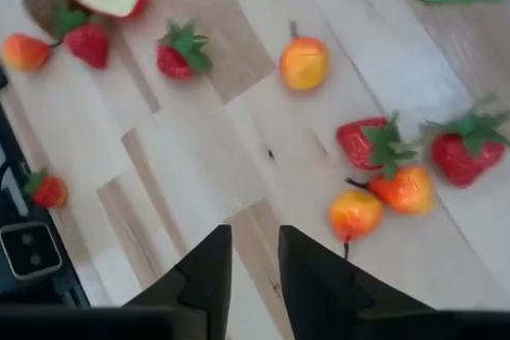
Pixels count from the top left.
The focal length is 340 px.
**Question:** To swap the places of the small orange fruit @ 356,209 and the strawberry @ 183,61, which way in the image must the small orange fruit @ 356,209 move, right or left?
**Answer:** left

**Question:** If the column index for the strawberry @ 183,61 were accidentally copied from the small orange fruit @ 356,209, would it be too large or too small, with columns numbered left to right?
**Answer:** too large

